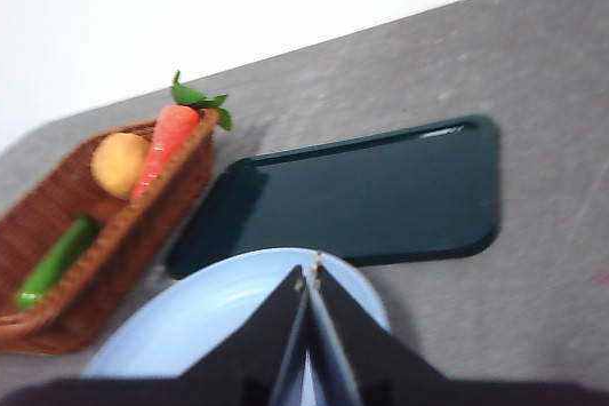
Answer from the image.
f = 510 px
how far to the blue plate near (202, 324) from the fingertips 25.5 centimetres, roughly.
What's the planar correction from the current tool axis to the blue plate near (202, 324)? You'd move 7.4 centimetres to the left and 15.1 centimetres down.
